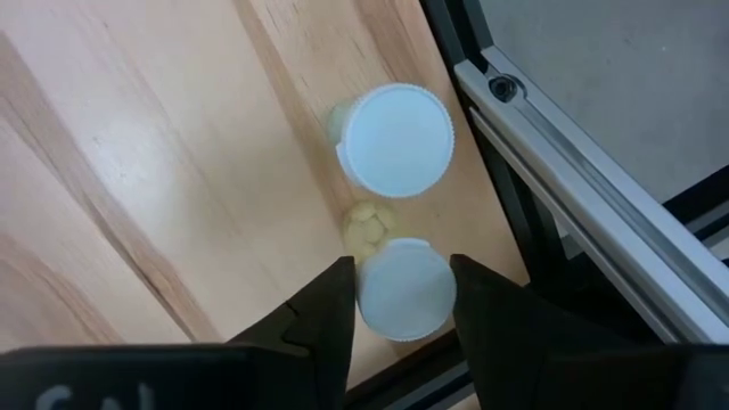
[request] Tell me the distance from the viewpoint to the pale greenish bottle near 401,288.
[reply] I'd estimate 0.095 m.
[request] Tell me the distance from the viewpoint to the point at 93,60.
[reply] I'd estimate 0.117 m.
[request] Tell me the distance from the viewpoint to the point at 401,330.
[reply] I'd estimate 0.096 m.
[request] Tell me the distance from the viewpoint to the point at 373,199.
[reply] I'd estimate 0.149 m.
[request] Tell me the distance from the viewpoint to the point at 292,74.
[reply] I'd estimate 0.131 m.
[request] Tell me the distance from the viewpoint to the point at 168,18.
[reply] I'd estimate 0.119 m.
